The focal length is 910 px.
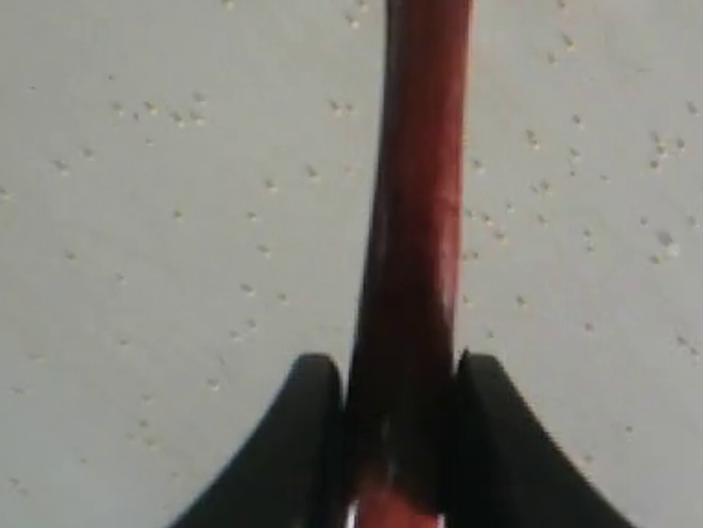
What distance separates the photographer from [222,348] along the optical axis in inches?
10.13

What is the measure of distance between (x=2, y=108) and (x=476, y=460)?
0.574 feet

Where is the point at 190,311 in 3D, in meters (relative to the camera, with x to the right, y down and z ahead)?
(-0.043, 0.012, 0.252)

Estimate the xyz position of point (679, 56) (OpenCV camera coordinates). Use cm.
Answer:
(7.8, -4.9, 21.1)

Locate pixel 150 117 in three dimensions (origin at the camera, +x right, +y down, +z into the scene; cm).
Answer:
(-5.0, -3.6, 22.5)

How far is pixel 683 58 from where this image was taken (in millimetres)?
211

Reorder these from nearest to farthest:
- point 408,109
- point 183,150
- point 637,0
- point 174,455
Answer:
point 408,109, point 637,0, point 183,150, point 174,455

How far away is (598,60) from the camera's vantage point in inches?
8.35

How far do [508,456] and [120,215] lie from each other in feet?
0.55

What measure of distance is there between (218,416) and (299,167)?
0.08 meters

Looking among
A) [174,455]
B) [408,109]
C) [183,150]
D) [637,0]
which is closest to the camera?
[408,109]

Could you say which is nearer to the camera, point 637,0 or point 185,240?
point 637,0

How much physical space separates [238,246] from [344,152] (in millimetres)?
39

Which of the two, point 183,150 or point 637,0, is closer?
point 637,0

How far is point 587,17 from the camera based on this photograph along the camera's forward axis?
0.680ft

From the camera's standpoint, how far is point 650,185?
0.744 feet

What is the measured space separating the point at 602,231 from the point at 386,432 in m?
0.14

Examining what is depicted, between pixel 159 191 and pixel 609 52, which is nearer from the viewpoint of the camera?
pixel 609 52

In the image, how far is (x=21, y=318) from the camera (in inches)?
10.08

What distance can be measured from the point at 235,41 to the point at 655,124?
0.10 metres

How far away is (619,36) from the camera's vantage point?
0.21 m

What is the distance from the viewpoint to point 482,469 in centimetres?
9.1

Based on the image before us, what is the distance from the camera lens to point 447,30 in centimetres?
9.8
